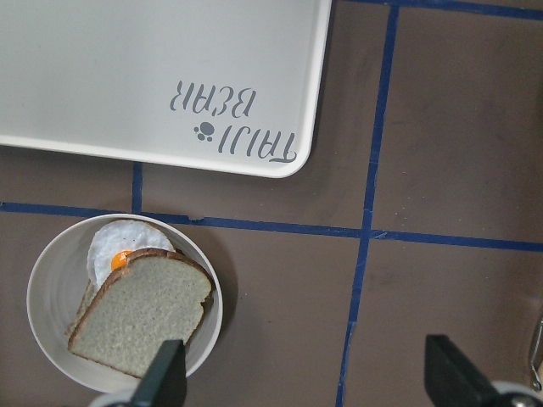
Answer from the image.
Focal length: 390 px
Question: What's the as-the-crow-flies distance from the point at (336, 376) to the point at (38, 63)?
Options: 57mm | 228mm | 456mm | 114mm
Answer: 456mm

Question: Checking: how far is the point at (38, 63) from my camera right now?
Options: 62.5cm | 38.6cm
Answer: 38.6cm

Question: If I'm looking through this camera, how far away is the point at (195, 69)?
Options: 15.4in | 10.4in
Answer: 15.4in

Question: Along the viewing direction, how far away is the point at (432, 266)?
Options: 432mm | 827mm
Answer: 432mm

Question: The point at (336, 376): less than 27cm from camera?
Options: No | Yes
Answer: No

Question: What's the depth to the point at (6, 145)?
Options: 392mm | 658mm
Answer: 392mm

